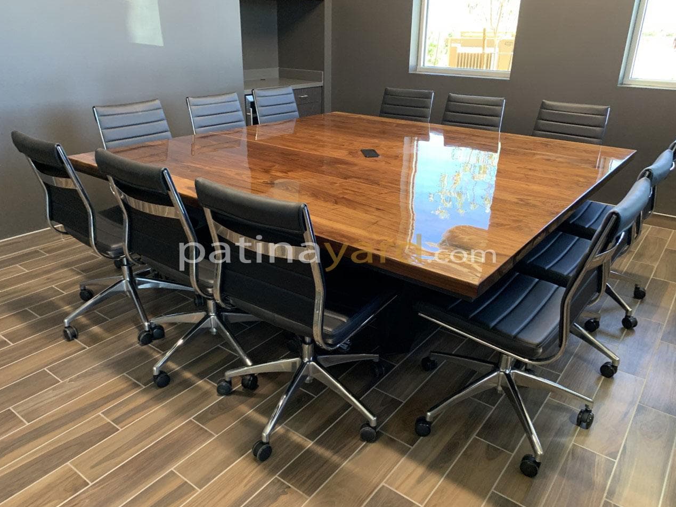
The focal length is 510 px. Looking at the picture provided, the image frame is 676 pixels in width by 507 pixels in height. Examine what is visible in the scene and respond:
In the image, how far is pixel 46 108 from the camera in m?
3.55

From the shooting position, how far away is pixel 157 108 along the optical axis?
129 inches

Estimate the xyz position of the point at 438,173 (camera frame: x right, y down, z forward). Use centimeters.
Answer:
(47, -38, 241)

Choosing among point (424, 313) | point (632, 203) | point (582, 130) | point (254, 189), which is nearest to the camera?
point (632, 203)

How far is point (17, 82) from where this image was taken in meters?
3.37

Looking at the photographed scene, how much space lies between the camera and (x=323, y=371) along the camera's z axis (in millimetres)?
1988

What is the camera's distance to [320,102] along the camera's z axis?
576 centimetres

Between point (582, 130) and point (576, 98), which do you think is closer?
point (582, 130)

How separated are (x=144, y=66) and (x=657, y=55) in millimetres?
4012

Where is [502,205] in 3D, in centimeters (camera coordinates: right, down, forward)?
(65, -19, 201)

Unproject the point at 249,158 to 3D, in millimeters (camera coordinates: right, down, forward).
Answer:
(-457, -489, 2619)

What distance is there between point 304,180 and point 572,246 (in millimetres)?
1284

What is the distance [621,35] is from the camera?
389 centimetres

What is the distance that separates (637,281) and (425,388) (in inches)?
64.1

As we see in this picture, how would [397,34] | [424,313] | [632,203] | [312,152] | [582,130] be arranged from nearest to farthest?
[632,203]
[424,313]
[312,152]
[582,130]
[397,34]

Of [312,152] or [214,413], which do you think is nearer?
[214,413]

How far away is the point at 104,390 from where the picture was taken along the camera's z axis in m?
2.15

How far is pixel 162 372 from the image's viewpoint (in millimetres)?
2172

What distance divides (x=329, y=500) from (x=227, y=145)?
6.58 ft

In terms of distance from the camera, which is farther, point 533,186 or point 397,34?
point 397,34

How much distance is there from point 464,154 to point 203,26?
2729mm

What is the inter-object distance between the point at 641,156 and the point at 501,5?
5.97 feet

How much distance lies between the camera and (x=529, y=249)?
1.72 metres
